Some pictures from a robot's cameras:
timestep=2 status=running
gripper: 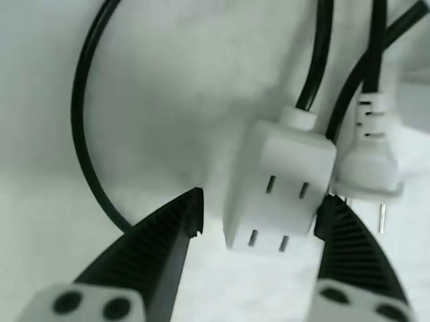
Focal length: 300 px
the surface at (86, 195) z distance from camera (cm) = 13
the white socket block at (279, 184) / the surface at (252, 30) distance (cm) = 6
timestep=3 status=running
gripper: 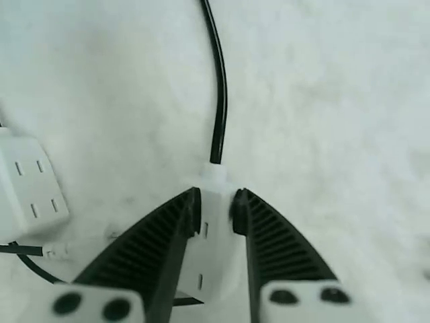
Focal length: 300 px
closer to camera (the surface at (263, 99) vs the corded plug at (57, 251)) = surface at (263, 99)
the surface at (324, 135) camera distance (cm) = 13
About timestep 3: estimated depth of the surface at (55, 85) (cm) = 16
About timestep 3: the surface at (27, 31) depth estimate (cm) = 16
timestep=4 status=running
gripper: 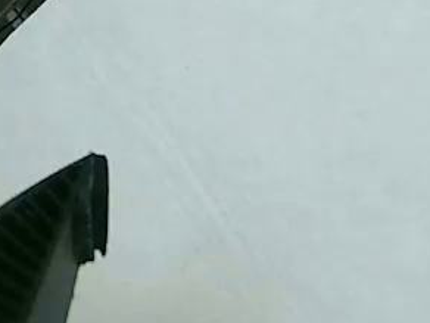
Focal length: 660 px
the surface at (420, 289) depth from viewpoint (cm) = 26
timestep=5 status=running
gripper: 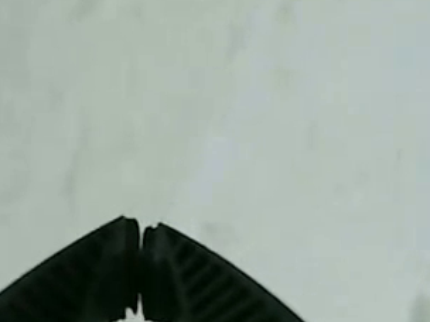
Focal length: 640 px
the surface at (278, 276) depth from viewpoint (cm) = 27
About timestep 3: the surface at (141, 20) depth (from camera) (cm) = 14
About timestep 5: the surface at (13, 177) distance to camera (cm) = 24
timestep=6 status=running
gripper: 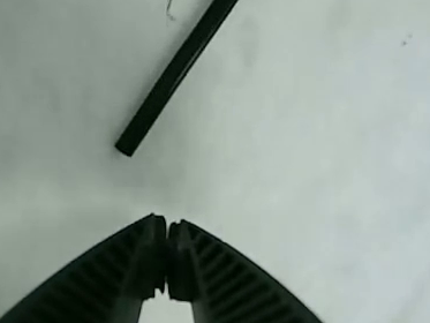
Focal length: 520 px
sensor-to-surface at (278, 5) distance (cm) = 15
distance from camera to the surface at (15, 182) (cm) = 15
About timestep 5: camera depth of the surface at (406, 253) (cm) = 28
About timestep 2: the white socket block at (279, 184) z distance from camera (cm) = 12
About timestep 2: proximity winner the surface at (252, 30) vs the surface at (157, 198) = surface at (252, 30)
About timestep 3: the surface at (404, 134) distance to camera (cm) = 12
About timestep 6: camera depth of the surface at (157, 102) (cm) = 15
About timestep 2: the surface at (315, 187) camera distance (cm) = 12
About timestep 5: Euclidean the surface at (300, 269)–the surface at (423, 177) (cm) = 7
